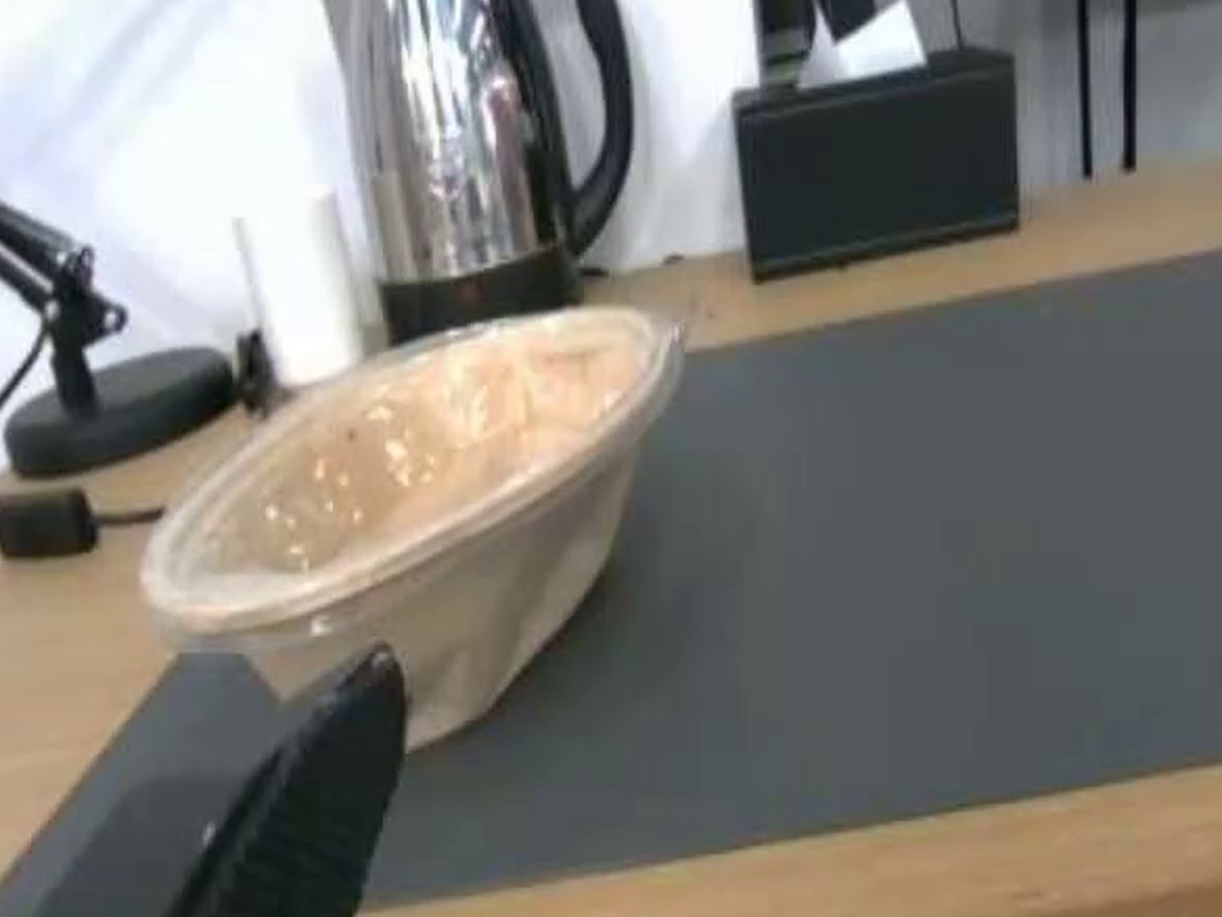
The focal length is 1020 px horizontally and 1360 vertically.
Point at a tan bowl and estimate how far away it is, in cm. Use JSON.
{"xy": [473, 564], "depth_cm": 28.4}
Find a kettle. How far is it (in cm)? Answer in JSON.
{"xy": [480, 225], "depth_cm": 71.2}
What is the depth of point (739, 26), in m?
0.812
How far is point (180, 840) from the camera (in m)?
0.082
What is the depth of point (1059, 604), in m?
0.324
